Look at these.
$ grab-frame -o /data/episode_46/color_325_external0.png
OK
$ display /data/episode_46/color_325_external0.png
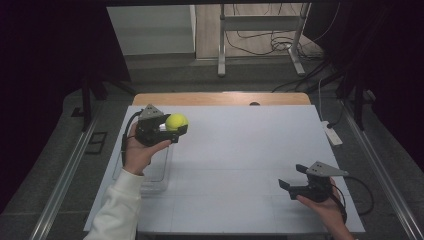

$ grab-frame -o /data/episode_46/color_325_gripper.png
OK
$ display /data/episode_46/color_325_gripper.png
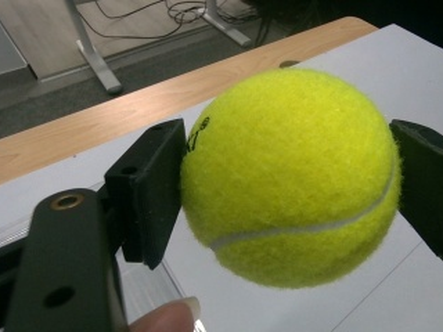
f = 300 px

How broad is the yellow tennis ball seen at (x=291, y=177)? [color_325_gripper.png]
6.9 centimeters
